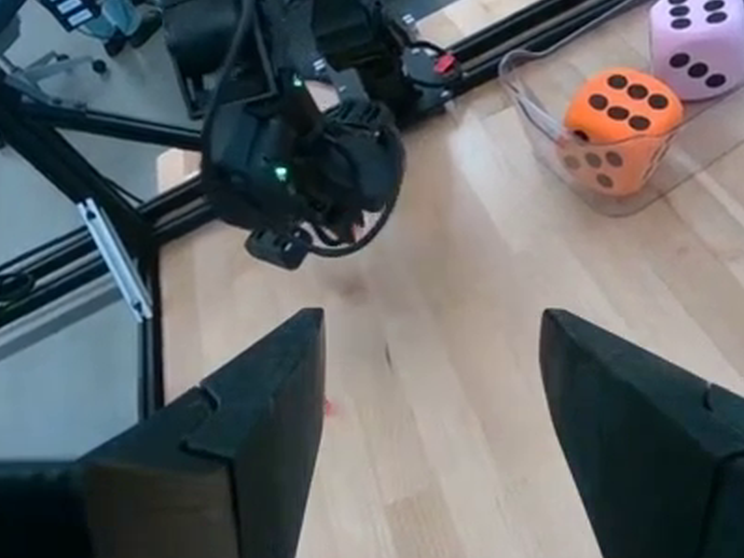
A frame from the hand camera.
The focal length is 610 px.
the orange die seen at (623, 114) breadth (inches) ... 3
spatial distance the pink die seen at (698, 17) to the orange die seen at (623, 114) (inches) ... 6
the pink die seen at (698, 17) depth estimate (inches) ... 22
